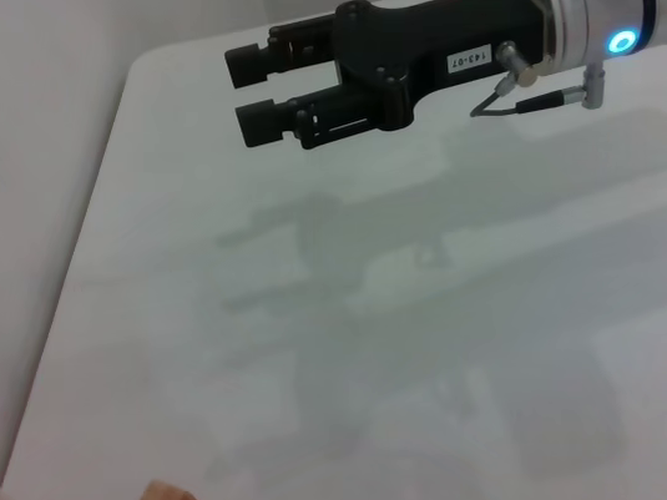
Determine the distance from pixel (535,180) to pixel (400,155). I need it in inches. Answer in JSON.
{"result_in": 3.5}
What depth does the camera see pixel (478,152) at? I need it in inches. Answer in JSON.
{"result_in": 19.0}
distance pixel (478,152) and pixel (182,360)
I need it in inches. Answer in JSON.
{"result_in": 8.8}
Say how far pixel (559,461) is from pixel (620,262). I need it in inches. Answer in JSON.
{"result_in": 4.7}
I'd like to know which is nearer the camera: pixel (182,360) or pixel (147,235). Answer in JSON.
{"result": "pixel (182,360)"}
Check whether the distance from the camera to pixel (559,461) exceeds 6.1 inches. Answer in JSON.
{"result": true}
